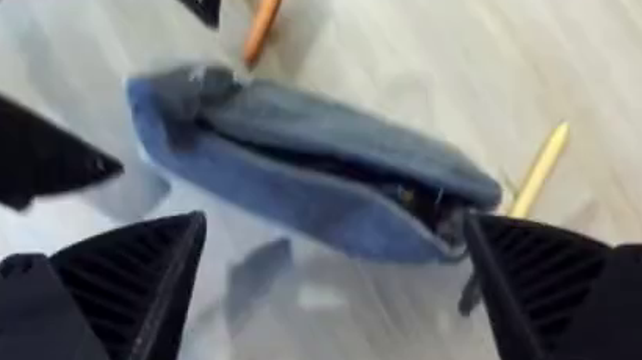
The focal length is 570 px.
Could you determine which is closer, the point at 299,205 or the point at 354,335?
the point at 299,205

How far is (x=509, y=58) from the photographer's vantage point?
39.7 cm

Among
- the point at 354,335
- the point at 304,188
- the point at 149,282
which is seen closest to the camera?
the point at 149,282

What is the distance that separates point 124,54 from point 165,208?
0.114 meters

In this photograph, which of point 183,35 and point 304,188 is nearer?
point 304,188

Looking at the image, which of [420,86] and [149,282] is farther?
[420,86]

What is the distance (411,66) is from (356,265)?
143 mm

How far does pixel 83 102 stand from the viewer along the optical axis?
40.3cm

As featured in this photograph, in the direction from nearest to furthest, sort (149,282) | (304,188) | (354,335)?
(149,282), (304,188), (354,335)

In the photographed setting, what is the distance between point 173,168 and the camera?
363 mm

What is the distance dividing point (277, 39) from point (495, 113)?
16.0 centimetres

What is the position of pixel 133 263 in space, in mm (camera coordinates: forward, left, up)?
(151, 49, -22)

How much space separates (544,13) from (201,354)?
1.090 ft

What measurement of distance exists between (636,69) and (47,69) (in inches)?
16.20

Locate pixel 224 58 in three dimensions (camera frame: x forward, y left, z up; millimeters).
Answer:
(403, 68, 85)

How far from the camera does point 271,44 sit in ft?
1.322

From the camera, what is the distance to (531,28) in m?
0.399

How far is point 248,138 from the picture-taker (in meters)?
0.309

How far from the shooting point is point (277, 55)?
402 millimetres

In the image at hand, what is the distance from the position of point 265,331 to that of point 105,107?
191 mm

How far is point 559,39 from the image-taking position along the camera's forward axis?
39.7 centimetres

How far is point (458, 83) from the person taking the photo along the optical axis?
0.396 meters

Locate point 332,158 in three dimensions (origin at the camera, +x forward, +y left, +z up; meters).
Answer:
(0.315, -0.006, 0.012)
